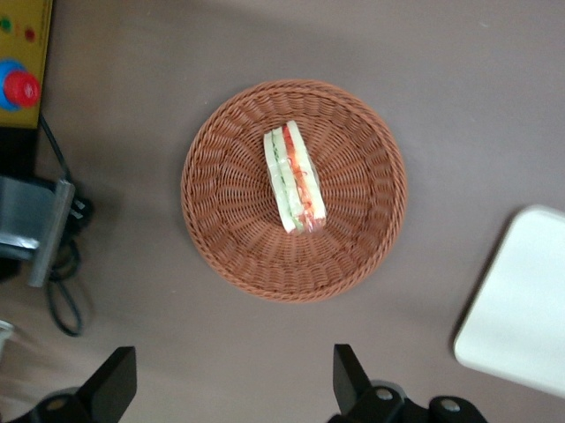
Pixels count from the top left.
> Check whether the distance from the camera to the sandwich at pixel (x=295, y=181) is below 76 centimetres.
Yes.
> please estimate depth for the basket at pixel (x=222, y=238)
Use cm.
49.1 centimetres, roughly.
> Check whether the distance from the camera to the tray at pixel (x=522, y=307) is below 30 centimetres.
No.
